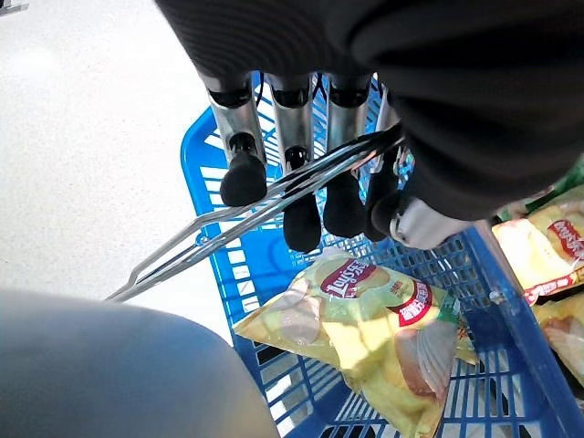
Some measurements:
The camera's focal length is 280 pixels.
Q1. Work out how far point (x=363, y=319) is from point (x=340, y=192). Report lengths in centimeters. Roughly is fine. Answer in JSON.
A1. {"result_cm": 15}

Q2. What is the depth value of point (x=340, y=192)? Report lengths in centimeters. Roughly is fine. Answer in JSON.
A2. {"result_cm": 13}

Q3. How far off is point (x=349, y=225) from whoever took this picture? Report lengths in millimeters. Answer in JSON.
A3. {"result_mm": 128}

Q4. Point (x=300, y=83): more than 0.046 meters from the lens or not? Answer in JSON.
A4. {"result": true}

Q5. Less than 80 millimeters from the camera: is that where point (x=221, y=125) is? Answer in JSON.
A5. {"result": false}

